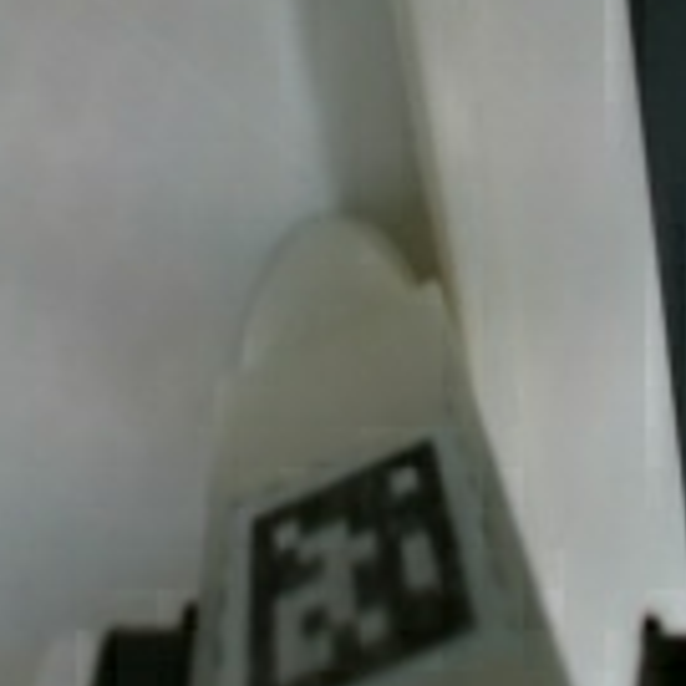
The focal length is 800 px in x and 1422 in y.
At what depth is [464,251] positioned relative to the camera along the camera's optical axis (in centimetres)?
10.6

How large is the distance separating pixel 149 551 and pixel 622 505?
0.077 metres

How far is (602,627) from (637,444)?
0.056 feet

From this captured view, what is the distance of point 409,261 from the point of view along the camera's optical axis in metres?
0.131

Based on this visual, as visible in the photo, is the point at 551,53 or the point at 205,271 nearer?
the point at 551,53

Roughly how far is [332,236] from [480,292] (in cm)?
3.0

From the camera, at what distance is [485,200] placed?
0.105 meters

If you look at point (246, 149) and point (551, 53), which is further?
point (246, 149)

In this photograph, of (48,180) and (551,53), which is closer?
(551,53)

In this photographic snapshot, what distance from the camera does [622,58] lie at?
10.2cm

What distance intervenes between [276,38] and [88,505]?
5.4cm

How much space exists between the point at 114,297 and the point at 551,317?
0.225 ft

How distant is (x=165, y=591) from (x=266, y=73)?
5.3cm

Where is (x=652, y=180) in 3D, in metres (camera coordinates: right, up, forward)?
(0.053, 0.016, 0.136)

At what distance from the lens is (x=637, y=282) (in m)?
0.109

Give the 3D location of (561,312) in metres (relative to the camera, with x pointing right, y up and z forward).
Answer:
(0.030, 0.002, 0.109)

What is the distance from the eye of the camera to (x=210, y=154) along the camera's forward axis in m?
0.127

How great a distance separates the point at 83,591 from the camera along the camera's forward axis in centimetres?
14.0

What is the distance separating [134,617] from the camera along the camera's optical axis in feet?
0.463

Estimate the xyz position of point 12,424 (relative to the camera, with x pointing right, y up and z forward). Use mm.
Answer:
(-54, -7, 133)

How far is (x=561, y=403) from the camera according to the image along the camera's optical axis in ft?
0.367
